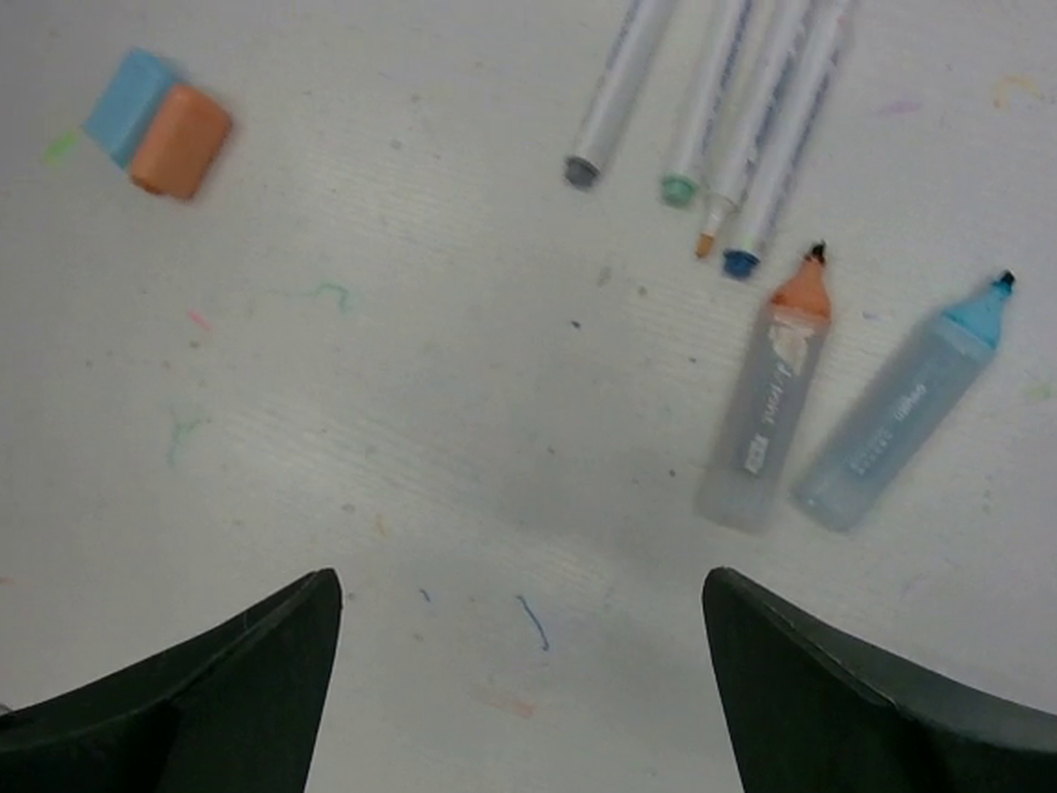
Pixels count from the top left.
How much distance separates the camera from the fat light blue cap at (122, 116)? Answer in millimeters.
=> 278
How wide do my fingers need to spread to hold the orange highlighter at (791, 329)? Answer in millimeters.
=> 24
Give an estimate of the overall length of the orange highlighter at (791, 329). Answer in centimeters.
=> 10.4
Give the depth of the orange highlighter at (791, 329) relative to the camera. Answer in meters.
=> 0.246
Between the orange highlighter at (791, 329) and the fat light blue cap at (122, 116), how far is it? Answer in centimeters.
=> 26.6
